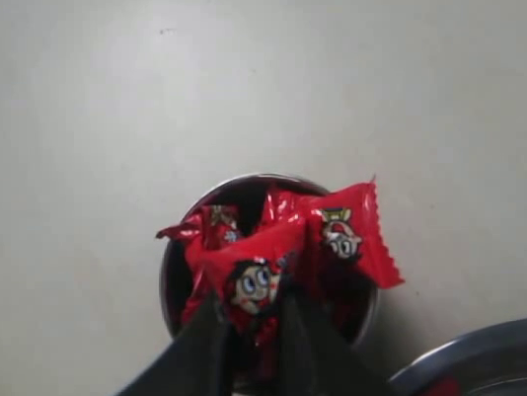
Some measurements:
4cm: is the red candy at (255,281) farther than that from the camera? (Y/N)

Y

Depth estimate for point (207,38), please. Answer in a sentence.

The z-distance from the camera to point (207,38) is 26.1cm.

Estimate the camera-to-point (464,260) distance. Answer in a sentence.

From the lens, point (464,260) is about 21.3cm away.

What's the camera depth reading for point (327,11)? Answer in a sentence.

From where the picture was taken, point (327,11) is about 25.5cm away.

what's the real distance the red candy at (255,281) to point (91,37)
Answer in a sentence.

The distance from the red candy at (255,281) to point (91,37) is 22.2cm.

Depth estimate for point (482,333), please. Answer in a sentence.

Point (482,333) lies at roughly 17.6cm from the camera.

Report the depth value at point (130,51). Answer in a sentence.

The range from the camera to point (130,51) is 26.6cm.

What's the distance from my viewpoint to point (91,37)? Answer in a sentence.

The depth of point (91,37) is 27.2cm.

